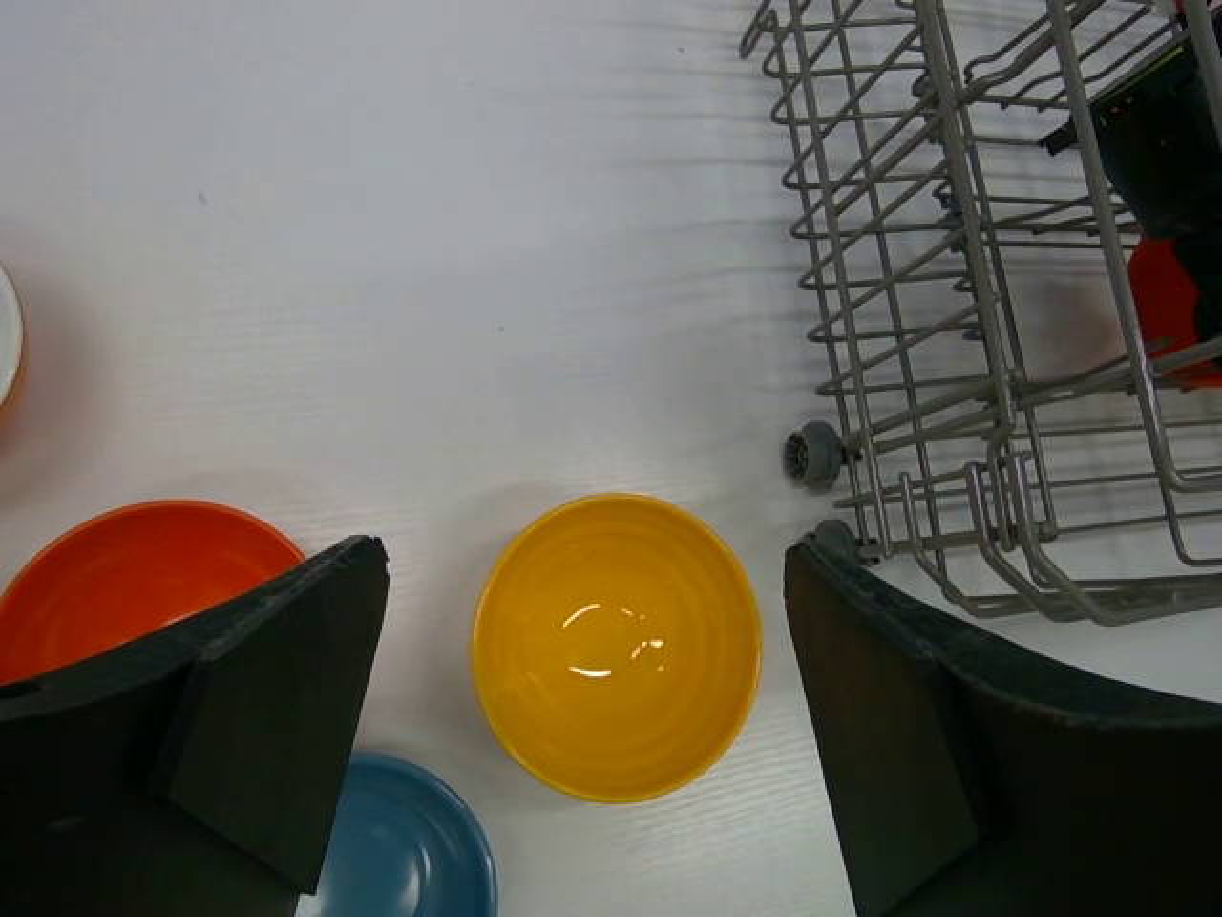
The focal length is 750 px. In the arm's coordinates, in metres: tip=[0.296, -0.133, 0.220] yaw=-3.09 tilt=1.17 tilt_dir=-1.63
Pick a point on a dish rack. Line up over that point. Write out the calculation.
Dish rack: pixel (1104, 478)
Spot straight below the gripper: (494, 612)
Error right in the image ≈ 0.359 m
Error up in the image ≈ 0.085 m
Image right, in the arm's axes = (cos(yaw), sin(yaw)) = (cos(-3.09), sin(-3.09)) = (-0.999, -0.052)
Image up, in the arm's axes = (-sin(yaw), cos(yaw)) = (0.052, -0.999)
Move = error right · image right + error up · image up = 0.359 · (-0.999, -0.052) + 0.085 · (0.052, -0.999) = (-0.354, -0.104) m
New position = tip + move = (0.296, -0.133) + (-0.354, -0.104) = (-0.058, -0.237) m
Distance to move = √((-0.354)² + (-0.104)²) = 0.369 m
Lined up before the move (within 0.02 m)? 0.369 ≥ 0.02, so no
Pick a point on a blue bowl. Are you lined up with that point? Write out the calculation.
Blue bowl: pixel (409, 854)
Spot straight below the gripper: (494, 612)
Error right in the image ≈ -0.028 m
Error up in the image ≈ -0.097 m
Image right, in the arm's axes = (cos(yaw), sin(yaw)) = (cos(-3.09), sin(-3.09)) = (-0.999, -0.052)
Image up, in the arm's axes = (-sin(yaw), cos(yaw)) = (0.052, -0.999)
Move = error right · image right + error up · image up = -0.028 · (-0.999, -0.052) + (-0.097) · (0.052, -0.999) = (0.023, 0.098) m
New position = tip + move = (0.296, -0.133) + (0.023, 0.098) = (0.319, -0.035) m
Distance to move = √(0.023² + 0.098²) = 0.101 m
Lined up (within 0.02 m)? 0.101 ≥ 0.02, so no
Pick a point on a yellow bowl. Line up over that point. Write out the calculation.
Yellow bowl: pixel (617, 639)
Spot straight below the gripper: (494, 612)
Error right in the image ≈ 0.058 m
Error up in the image ≈ -0.010 m
Image right, in the arm's axes = (cos(yaw), sin(yaw)) = (cos(-3.09), sin(-3.09)) = (-0.999, -0.052)
Image up, in the arm's axes = (-sin(yaw), cos(yaw)) = (0.052, -0.999)
Move = error right · image right + error up · image up = 0.058 · (-0.999, -0.052) + (-0.010) · (0.052, -0.999) = (-0.058, 0.007) m
New position = tip + move = (0.296, -0.133) + (-0.058, 0.007) = (0.238, -0.126) m
Distance to move = √((-0.058)² + 0.007²) = 0.058 m
Lined up before the move (within 0.02 m)? 0.058 ≥ 0.02, so no
